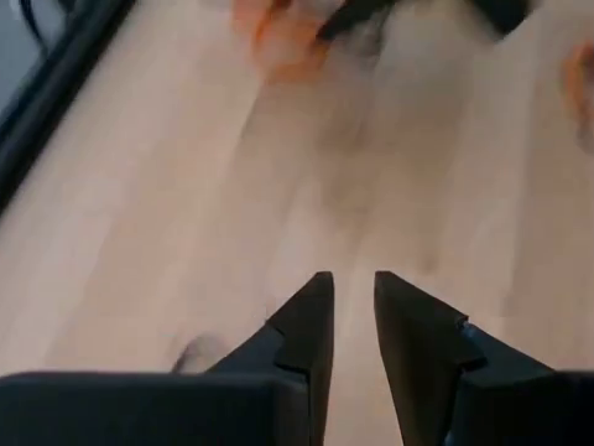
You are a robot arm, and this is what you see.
The spot at pixel <45, 69> has a depth from the camera of 25.6 centimetres.
The estimated depth of the spot at pixel <238, 31> from the camera is 29.7 centimetres.
The camera sees the spot at pixel <404, 363> at a depth of 8.0 centimetres.
The Euclidean distance from the spot at pixel <238, 31> to the spot at pixel <45, 69> measures 12.8 centimetres.
The camera sees the spot at pixel <342, 139> at a depth of 26.6 centimetres.
